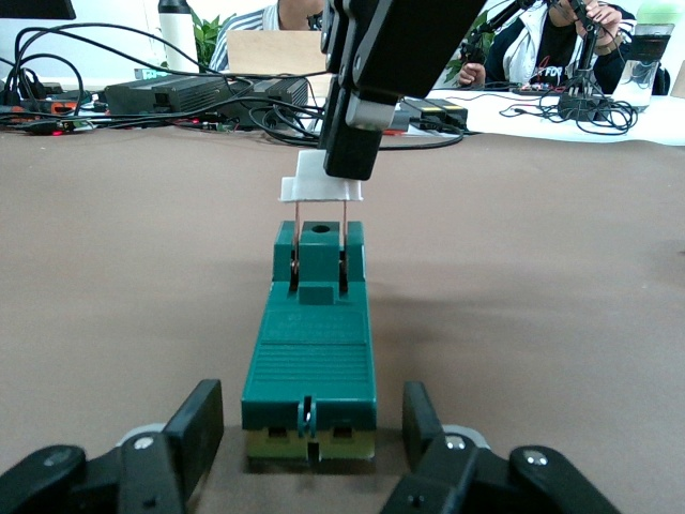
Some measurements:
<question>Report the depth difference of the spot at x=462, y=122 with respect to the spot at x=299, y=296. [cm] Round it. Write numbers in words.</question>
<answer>Fifty centimetres.</answer>
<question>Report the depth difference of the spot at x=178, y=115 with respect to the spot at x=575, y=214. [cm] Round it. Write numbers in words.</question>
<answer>Twenty-seven centimetres.</answer>
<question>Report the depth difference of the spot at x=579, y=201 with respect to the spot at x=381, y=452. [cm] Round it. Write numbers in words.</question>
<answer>Twenty-three centimetres.</answer>
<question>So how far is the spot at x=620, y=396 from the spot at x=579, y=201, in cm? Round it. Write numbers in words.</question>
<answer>Twenty-five centimetres.</answer>
